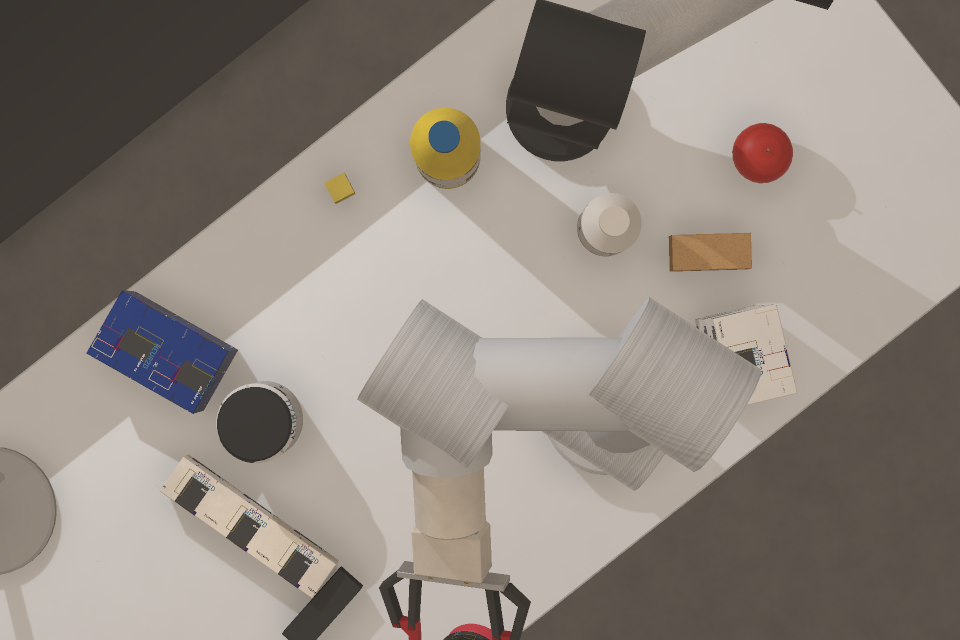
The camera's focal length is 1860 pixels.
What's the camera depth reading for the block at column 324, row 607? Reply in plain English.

Approximately 1.96 m.

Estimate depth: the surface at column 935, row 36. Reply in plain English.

That's 2.90 m.

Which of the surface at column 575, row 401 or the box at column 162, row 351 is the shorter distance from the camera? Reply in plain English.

The surface at column 575, row 401 is nearer the lens.

